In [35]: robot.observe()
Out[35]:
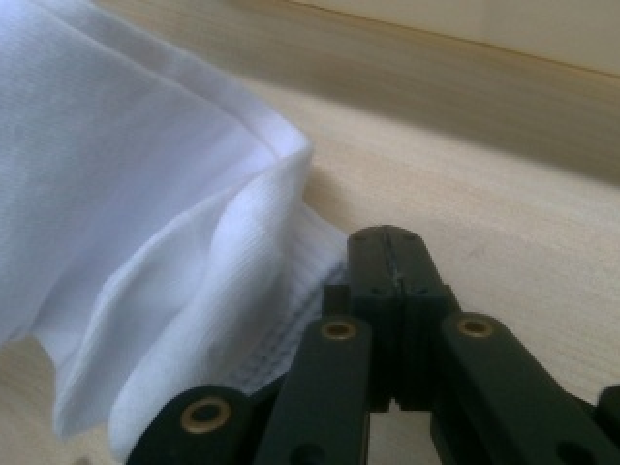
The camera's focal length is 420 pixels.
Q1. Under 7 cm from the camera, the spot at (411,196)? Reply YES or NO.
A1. NO

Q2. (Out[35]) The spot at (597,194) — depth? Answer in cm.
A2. 10.7 cm

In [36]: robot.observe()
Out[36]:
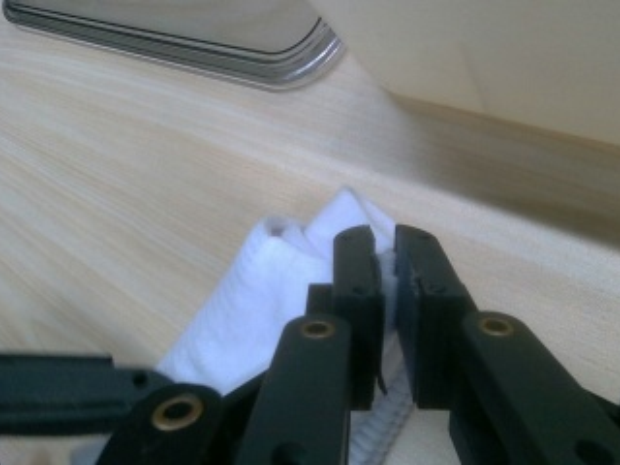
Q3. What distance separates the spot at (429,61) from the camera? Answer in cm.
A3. 11.5 cm

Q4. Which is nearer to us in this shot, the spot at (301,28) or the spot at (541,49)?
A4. The spot at (541,49)

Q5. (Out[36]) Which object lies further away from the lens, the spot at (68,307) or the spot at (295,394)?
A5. The spot at (68,307)

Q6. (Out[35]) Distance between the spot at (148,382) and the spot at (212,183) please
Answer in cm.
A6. 4.7 cm

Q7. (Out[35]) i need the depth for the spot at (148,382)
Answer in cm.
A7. 9.0 cm

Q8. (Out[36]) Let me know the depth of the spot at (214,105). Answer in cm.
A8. 20.6 cm

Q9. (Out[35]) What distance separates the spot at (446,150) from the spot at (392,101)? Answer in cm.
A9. 2.3 cm

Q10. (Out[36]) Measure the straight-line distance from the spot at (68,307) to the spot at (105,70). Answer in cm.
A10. 13.6 cm

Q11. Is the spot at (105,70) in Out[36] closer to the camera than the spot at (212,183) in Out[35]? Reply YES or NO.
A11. NO

